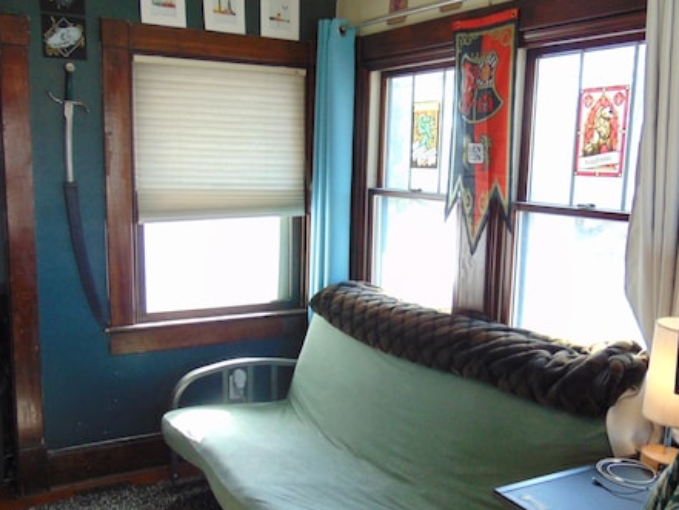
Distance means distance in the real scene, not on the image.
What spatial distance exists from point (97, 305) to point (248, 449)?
3.58ft

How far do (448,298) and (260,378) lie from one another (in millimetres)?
1178

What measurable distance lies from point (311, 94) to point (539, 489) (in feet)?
8.05

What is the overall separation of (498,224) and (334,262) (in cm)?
106

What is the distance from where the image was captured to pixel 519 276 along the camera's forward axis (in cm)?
284

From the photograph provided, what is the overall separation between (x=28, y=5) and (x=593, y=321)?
102 inches

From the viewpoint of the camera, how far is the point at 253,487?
2484mm

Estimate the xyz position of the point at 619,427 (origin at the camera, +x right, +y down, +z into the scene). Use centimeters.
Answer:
(82, 50, 206)

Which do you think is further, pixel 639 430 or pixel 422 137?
pixel 422 137

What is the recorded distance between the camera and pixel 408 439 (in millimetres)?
2634

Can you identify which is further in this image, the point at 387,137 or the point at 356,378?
the point at 387,137

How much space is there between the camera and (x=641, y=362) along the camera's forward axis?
2.11 m

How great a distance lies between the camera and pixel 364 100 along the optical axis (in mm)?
3597

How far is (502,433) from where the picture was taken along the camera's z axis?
2.31 meters

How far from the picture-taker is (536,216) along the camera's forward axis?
9.09 feet

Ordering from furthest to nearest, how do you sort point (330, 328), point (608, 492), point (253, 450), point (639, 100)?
point (330, 328) → point (253, 450) → point (639, 100) → point (608, 492)

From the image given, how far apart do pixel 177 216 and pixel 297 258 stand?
0.69m

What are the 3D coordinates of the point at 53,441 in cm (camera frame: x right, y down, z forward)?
(-132, 86, 335)

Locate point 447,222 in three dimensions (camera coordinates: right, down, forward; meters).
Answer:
(0.47, -0.14, 3.14)

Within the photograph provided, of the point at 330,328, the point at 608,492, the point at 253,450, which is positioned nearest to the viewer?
the point at 608,492

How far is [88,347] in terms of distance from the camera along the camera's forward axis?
3388mm

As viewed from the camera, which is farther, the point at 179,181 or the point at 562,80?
the point at 179,181

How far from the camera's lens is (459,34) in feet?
9.49
